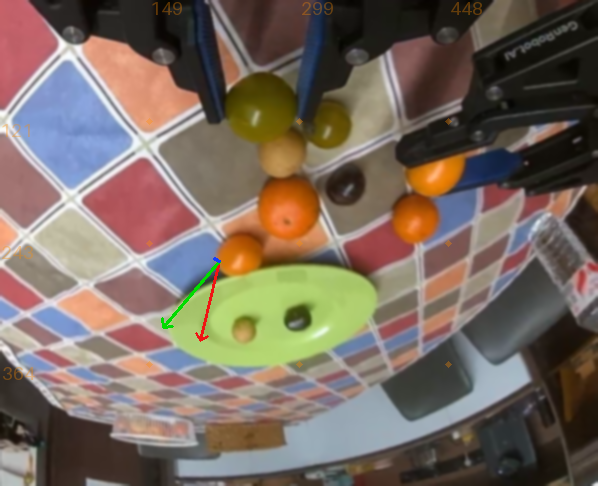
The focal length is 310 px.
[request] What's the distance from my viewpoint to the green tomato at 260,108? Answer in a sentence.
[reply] From the viewpoint of this photo, the green tomato at 260,108 is 4.0 inches away.
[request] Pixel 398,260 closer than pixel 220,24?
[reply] no
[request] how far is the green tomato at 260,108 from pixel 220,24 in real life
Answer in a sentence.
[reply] The distance separating pixel 220,24 and the green tomato at 260,108 is roughly 2.6 inches.
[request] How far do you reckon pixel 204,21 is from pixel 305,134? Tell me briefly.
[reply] Straight-line distance, pixel 204,21 to pixel 305,134: 4.1 inches.
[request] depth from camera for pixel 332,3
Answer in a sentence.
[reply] As far as I can tell, pixel 332,3 is 2.2 inches from the camera.
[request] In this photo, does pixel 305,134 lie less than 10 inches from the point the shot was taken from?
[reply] yes
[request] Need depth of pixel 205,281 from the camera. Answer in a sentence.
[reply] The distance from the camera to pixel 205,281 comes out to 10.4 inches.
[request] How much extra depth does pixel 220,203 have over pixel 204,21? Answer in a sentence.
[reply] The depth gap between pixel 204,21 and the farther pixel 220,203 is 5.6 inches.
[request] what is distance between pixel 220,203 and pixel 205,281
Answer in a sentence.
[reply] The vector from pixel 220,203 to pixel 205,281 has a length of 3.6 inches.
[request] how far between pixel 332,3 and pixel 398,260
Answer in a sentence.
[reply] As the crow flies, pixel 332,3 to pixel 398,260 is 11.0 inches.
